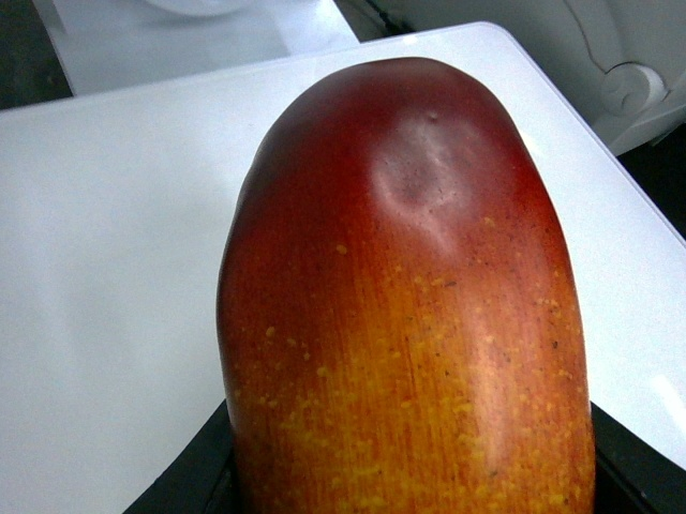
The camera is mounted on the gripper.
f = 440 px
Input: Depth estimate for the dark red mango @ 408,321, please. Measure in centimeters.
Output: 5.9 cm
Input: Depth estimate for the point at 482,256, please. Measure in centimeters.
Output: 6.3 cm
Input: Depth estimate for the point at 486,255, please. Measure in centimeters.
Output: 6.3 cm
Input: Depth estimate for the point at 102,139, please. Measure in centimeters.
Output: 19.9 cm
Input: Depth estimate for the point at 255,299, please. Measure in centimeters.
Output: 6.5 cm
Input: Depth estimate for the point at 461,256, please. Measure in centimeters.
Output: 6.2 cm
